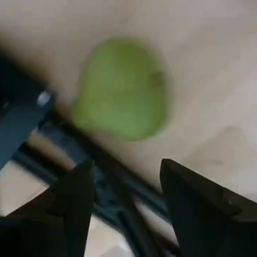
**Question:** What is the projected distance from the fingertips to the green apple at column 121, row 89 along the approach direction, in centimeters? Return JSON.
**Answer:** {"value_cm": 10.6}

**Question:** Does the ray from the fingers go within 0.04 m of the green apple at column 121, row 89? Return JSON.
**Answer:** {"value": true}

